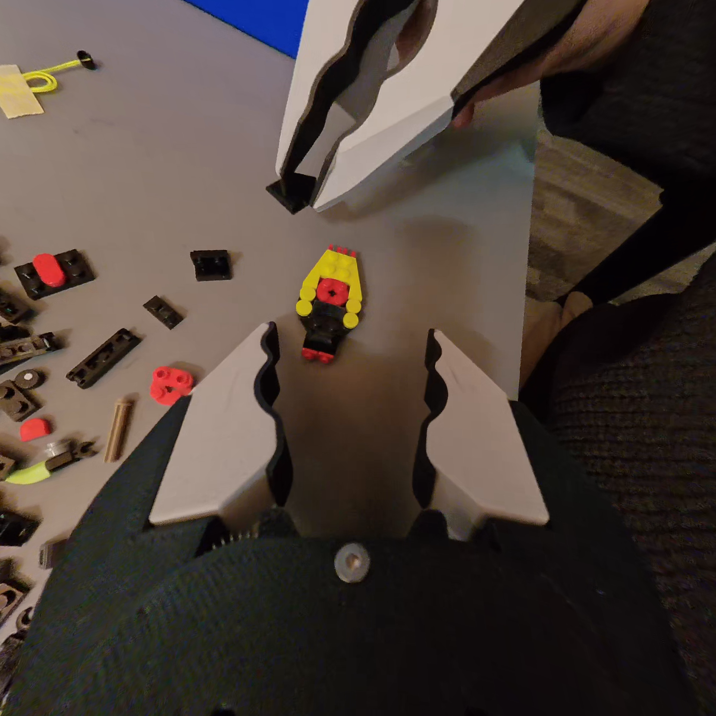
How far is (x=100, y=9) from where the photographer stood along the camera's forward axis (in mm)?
182

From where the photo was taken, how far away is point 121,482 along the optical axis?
6.6 cm

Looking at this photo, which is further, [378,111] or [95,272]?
[95,272]

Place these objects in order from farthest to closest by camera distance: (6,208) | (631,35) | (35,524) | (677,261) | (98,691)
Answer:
(677,261) > (631,35) > (6,208) > (35,524) > (98,691)

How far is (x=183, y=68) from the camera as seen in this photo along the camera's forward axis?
0.609 ft

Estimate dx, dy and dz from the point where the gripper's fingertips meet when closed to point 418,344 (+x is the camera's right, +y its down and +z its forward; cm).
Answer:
(3.5, 0.6, 2.0)

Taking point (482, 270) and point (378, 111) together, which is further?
point (482, 270)

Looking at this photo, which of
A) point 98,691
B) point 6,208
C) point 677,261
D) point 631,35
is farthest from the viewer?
point 677,261

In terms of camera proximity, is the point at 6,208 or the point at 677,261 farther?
the point at 677,261

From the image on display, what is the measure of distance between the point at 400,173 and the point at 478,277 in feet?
0.291

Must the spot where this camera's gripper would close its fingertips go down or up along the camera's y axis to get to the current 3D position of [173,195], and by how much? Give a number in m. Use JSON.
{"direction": "up", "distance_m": 0.073}

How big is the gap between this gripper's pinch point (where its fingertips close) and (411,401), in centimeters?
4.8

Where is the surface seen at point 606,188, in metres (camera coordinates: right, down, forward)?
(1.185, -0.808, 1.432)

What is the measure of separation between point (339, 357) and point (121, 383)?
98 millimetres

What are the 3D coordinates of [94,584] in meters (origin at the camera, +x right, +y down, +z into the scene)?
(-0.044, 0.038, 0.051)

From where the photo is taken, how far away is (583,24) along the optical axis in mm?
134

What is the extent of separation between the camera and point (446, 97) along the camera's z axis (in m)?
0.107

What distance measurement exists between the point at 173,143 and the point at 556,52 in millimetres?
200

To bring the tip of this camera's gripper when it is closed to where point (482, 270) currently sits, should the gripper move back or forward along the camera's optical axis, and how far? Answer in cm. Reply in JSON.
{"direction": "forward", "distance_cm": 4.7}

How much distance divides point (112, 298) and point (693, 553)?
0.851ft

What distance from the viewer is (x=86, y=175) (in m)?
0.153

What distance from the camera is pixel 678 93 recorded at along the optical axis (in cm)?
17.4

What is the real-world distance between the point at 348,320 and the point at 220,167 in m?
0.119

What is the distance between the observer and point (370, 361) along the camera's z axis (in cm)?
16.3

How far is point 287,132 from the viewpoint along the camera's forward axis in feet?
0.404

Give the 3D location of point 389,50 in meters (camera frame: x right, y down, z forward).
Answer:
(0.015, -0.142, 0.139)

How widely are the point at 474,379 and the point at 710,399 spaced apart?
0.110m
